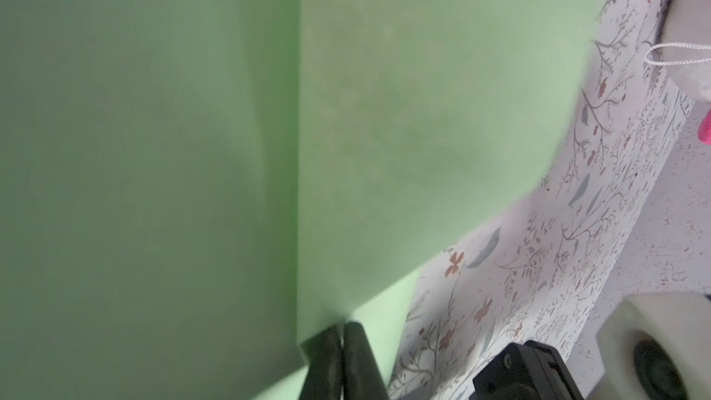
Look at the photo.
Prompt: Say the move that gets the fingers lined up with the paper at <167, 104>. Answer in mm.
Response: 28 millimetres left, 73 millimetres up

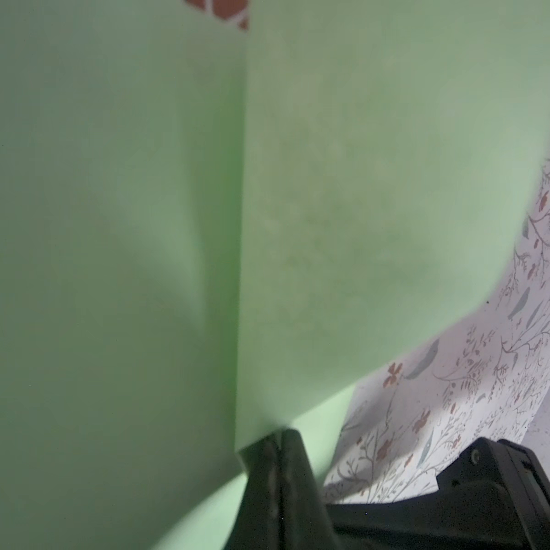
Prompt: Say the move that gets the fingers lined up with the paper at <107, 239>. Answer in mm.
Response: 29 millimetres left, 69 millimetres up

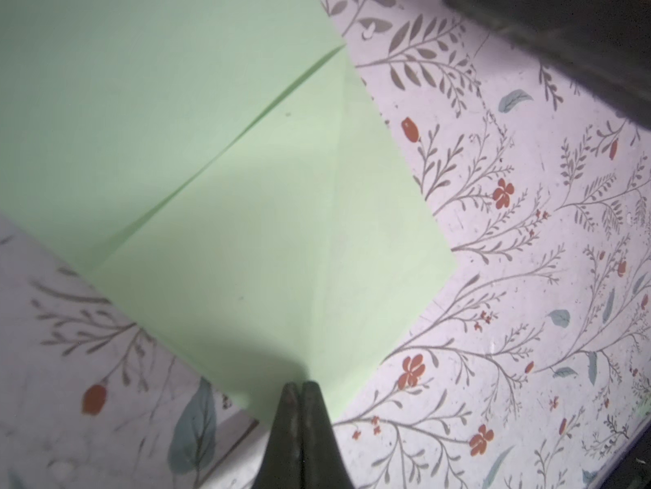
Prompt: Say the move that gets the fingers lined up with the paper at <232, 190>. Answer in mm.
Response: 20 millimetres left, 64 millimetres up

